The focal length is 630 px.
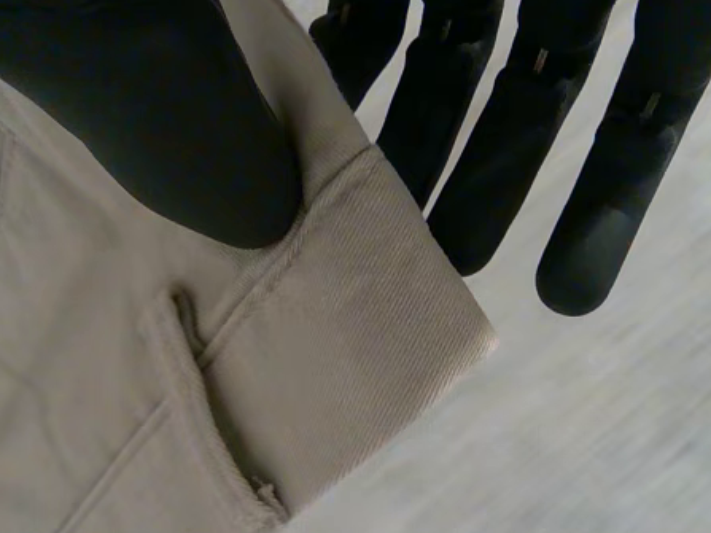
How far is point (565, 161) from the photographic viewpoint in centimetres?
52.3

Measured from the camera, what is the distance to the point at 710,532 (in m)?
0.409

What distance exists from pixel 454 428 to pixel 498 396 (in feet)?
0.136

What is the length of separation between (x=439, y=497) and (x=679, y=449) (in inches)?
6.88

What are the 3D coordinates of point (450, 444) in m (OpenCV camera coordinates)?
(0.072, 0.134, 0.462)

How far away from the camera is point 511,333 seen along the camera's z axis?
0.482 metres

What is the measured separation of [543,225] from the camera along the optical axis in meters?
0.507

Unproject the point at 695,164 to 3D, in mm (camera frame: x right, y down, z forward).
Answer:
(276, -83, 500)

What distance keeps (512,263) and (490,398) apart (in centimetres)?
11.1

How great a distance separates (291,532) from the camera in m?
0.464

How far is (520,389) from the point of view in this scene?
0.466 meters

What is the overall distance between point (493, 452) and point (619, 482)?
3.54 inches

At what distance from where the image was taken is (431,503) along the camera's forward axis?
1.477 ft

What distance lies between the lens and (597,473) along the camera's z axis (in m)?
0.436

